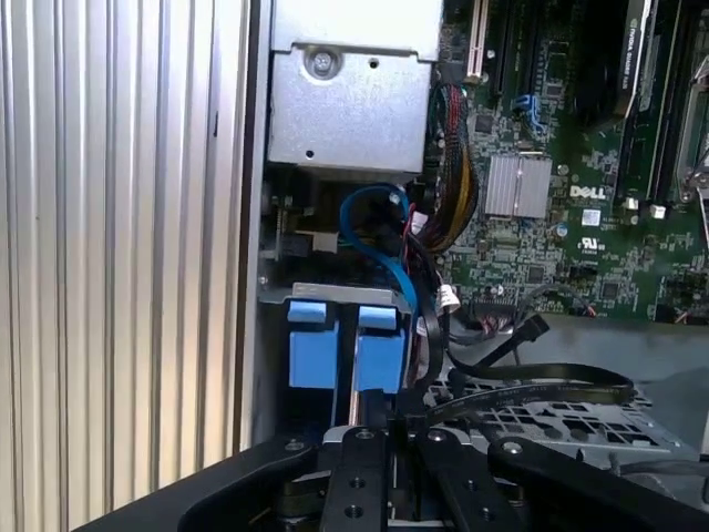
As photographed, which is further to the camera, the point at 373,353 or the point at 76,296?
the point at 76,296

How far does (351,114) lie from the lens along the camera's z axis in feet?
0.569

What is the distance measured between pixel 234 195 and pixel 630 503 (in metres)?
0.318

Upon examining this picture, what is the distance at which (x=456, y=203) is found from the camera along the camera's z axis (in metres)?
0.248

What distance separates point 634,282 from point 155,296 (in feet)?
1.220

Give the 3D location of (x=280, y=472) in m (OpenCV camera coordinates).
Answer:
(-0.017, 0.047, 0.102)

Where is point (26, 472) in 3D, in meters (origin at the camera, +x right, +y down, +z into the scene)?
(-0.282, 0.173, 0.370)

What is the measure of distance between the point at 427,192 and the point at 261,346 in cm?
15.5

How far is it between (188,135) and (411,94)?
228mm

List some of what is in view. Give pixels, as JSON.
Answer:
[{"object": "blue cable", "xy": [393, 266]}]

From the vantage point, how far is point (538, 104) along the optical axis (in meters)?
0.308

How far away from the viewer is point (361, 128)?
0.174 metres

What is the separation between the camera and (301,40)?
168 mm

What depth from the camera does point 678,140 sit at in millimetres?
306

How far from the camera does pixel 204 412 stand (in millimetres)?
364

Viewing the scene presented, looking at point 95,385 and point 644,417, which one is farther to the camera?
point 95,385

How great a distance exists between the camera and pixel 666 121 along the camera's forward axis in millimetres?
303

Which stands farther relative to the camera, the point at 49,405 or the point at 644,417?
the point at 49,405
